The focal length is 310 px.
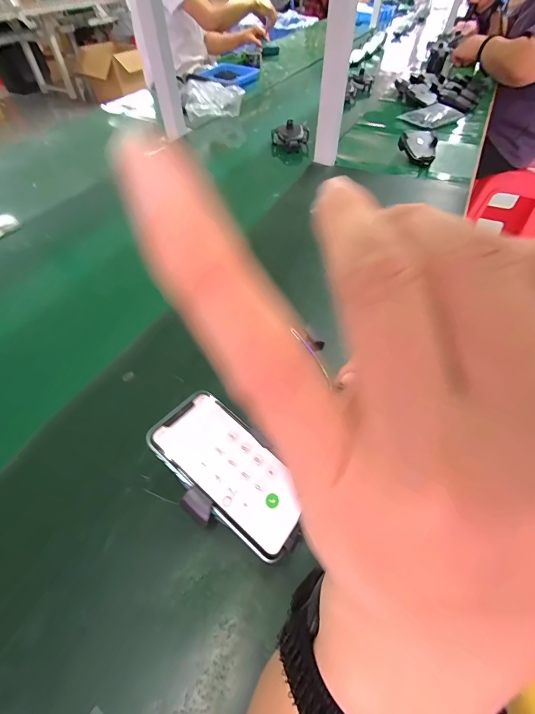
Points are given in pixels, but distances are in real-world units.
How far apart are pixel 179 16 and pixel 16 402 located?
4.486ft

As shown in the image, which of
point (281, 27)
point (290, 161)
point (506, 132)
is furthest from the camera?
point (281, 27)

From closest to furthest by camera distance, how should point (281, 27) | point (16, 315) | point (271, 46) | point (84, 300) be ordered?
point (16, 315)
point (84, 300)
point (271, 46)
point (281, 27)

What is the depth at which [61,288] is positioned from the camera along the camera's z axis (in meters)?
0.607

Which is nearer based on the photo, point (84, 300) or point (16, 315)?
point (16, 315)

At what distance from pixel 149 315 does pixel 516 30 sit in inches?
56.21

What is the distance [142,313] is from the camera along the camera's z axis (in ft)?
2.274

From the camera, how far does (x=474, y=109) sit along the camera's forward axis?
90.1 cm

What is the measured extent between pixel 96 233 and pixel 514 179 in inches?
59.34

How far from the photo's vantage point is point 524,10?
39.54 inches

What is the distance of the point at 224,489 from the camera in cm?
26.6

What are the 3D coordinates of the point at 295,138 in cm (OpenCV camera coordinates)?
(6.7, -52.7, 75.7)

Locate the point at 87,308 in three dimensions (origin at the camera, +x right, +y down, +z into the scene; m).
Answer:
(-0.367, -0.098, 0.641)

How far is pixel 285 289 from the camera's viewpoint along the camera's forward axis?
2.106 feet

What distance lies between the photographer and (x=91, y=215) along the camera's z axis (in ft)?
2.032

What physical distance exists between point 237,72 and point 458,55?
746 mm

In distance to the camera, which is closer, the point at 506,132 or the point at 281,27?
the point at 506,132

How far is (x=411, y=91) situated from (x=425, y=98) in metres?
0.053

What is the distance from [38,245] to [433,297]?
676 mm

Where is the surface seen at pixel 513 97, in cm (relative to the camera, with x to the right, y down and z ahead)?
(78.7, -82.8, 100.5)

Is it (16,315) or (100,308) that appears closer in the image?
(16,315)

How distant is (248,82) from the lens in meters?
1.124

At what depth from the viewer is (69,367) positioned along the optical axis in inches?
24.97
